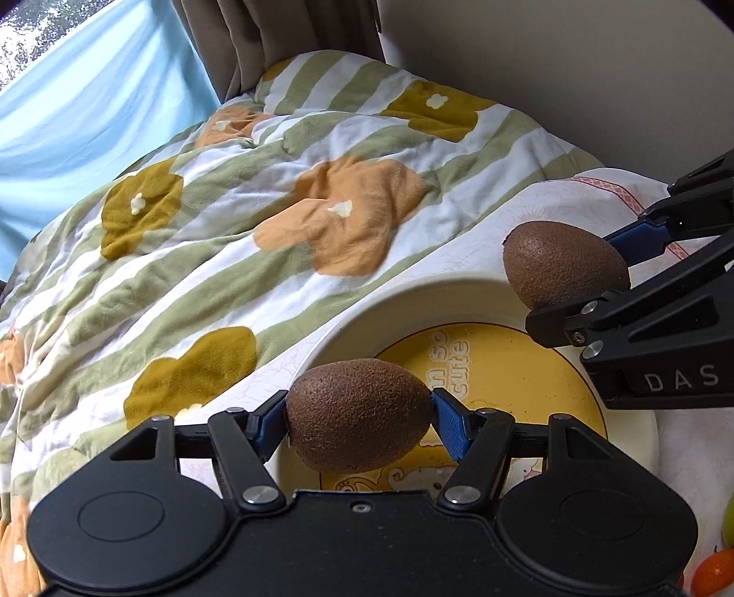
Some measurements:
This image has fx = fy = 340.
direct distance the surface at (366, 266)–the cream-and-yellow plate located at (635, 441) (centimetres) ... 39.6
the cream-and-yellow plate located at (635, 441) depth (centimetres) ... 12.9
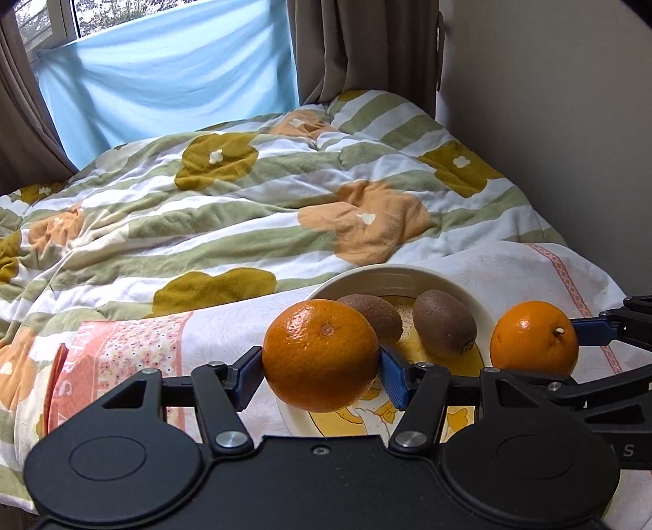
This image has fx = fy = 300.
direct distance the cream bowl located at (407, 274)–the pink patterned cloth located at (122, 350) (centimetres) ... 31.2
the cream bowl located at (407, 274) depth (centimetres) ... 28.4
